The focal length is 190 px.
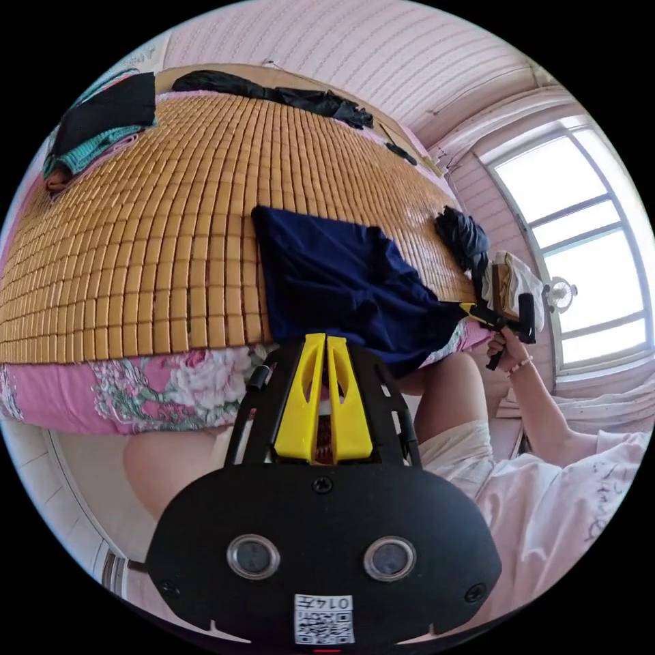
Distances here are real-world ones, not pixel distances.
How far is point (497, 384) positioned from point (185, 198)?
2.219 metres

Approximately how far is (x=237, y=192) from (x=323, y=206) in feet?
0.579

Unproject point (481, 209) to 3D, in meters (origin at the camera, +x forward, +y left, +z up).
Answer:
(1.245, -1.442, 1.196)

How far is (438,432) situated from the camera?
37.6 cm

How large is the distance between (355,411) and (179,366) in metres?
0.233

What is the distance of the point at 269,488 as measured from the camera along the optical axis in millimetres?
44

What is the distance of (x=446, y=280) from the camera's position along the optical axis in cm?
57.8

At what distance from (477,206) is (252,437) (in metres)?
2.276

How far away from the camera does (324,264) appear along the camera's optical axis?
294 mm

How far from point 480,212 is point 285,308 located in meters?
2.117

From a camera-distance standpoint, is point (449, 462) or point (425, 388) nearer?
point (449, 462)

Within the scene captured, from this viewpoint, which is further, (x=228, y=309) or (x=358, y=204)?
(x=358, y=204)

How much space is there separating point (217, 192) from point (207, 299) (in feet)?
0.657

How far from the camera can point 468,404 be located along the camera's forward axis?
1.291 ft

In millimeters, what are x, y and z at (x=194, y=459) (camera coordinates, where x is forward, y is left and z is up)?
(198, 196, -179)

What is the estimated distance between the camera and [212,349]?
0.719ft

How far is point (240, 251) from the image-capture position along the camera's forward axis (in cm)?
25.3

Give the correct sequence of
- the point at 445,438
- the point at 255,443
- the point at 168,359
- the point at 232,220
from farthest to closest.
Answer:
1. the point at 445,438
2. the point at 232,220
3. the point at 168,359
4. the point at 255,443

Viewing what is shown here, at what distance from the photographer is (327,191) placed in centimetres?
37.1

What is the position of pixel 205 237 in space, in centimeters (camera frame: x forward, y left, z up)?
(22.6, 18.4, 14.4)

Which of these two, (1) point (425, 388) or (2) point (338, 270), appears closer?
(2) point (338, 270)

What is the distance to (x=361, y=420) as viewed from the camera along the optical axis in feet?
0.231

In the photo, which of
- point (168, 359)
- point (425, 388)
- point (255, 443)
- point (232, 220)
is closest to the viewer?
point (255, 443)
